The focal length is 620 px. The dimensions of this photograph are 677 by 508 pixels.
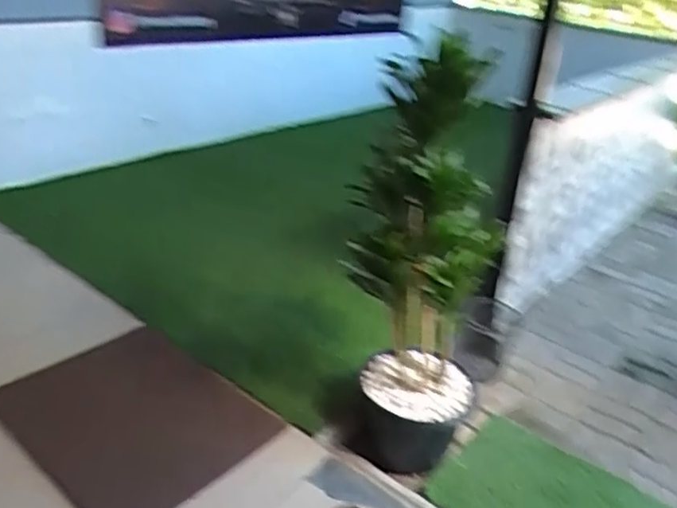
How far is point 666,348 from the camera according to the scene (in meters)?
2.480

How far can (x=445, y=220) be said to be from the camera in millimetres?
1754

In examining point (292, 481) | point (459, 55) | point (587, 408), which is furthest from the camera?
point (587, 408)

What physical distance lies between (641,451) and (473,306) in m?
0.771

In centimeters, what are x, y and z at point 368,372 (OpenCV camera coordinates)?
(9.4, 36.4, 190.5)

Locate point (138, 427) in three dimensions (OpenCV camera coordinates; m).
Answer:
(-0.645, 0.564, 2.055)

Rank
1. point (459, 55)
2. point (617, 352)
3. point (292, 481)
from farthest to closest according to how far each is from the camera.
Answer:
1. point (617, 352)
2. point (292, 481)
3. point (459, 55)

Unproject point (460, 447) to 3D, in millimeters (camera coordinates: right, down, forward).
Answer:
(399, 631, 2005)

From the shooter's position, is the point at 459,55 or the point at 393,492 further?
the point at 393,492

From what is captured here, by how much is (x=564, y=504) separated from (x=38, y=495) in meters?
1.496

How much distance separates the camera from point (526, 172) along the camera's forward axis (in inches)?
87.87

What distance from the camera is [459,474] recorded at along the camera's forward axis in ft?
6.455

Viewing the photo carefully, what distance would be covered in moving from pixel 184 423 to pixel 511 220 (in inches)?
52.24

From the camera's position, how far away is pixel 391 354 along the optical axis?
2050 mm

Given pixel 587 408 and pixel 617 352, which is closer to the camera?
pixel 587 408

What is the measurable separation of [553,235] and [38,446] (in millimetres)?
1937

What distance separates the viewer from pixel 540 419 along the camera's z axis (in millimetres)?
2263

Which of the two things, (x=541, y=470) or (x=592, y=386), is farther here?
(x=592, y=386)

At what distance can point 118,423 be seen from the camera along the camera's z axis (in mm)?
2060

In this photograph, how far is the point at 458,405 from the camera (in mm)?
1850

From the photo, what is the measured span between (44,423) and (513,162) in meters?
1.822

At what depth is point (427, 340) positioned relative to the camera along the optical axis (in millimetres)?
2116

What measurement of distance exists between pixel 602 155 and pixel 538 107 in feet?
2.269
